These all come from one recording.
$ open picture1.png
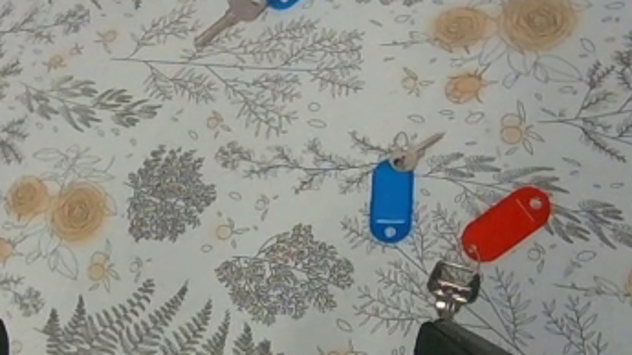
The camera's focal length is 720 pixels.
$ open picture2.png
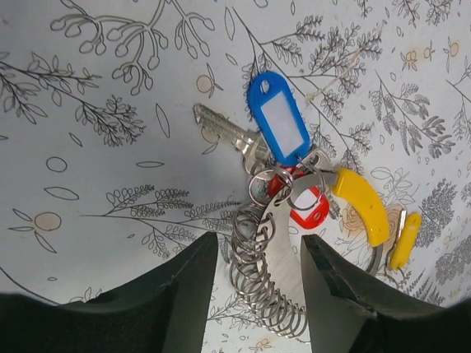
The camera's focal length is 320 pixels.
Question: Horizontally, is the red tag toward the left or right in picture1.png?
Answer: right

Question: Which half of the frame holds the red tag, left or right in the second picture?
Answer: right

